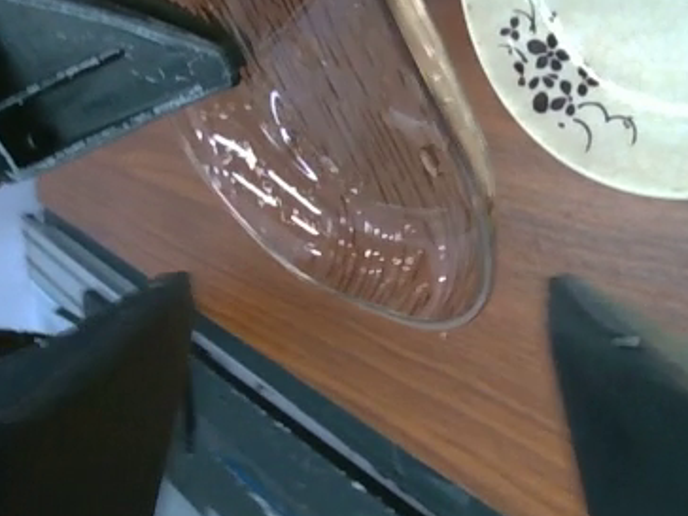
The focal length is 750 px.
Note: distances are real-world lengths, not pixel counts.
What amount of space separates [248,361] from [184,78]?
0.288m

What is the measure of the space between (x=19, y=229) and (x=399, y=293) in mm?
746

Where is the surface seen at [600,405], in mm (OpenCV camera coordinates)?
(39, 22, 112)

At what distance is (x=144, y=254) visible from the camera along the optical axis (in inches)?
23.06

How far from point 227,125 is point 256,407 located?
0.943 ft

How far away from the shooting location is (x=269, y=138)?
214 millimetres

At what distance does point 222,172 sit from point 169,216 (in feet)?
1.016

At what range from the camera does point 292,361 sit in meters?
0.440

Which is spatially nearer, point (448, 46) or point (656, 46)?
point (656, 46)

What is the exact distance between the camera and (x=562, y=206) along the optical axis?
26.5 cm

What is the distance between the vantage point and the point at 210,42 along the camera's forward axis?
8.58 inches

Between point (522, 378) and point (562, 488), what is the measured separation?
0.146ft

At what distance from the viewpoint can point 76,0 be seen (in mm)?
218

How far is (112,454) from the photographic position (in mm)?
105

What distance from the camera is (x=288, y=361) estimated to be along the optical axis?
1.457 ft

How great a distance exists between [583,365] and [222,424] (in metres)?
0.433

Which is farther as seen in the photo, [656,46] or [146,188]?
[146,188]

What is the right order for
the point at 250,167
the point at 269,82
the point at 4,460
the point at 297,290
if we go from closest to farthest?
1. the point at 4,460
2. the point at 269,82
3. the point at 250,167
4. the point at 297,290

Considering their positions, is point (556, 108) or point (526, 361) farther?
point (526, 361)

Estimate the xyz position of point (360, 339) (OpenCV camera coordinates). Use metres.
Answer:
(0.008, 0.041, 0.382)

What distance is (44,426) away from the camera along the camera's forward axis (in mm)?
84

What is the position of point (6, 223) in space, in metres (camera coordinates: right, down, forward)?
(-0.369, -0.038, 0.825)

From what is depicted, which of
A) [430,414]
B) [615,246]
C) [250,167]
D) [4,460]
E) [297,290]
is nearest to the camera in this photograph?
[4,460]
